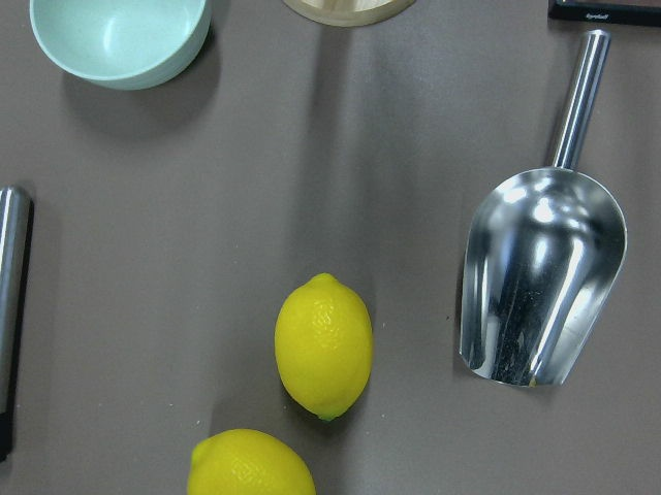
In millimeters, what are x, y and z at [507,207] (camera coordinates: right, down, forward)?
(117, -25, 317)

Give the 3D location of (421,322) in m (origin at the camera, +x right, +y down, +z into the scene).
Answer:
(0.065, 0.055, 0.346)

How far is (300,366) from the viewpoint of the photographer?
28.9 centimetres

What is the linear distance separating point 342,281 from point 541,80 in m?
0.22

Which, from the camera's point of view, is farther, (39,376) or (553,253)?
(39,376)

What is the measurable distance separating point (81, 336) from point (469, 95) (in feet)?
1.16

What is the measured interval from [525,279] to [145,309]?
10.93 inches

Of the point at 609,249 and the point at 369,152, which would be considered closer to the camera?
the point at 609,249

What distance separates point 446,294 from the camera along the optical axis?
1.139 ft

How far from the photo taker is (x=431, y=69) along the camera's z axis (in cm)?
37.3

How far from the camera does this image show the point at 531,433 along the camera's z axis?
32.8 centimetres

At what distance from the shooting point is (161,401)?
0.35 metres

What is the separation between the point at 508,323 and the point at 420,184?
0.389 feet

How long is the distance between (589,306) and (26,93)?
0.47m

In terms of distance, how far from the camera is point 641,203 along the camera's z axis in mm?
344

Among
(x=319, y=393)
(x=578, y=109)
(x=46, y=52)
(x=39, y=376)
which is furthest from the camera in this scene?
(x=39, y=376)

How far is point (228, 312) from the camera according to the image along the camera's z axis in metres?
0.36

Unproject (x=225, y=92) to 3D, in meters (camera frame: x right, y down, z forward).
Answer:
(-0.086, -0.125, 0.387)

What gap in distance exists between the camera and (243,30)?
394mm

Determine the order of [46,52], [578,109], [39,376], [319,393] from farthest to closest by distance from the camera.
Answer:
[39,376] > [46,52] > [578,109] > [319,393]

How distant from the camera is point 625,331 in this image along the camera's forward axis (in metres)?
0.33

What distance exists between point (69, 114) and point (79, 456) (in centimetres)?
27.1
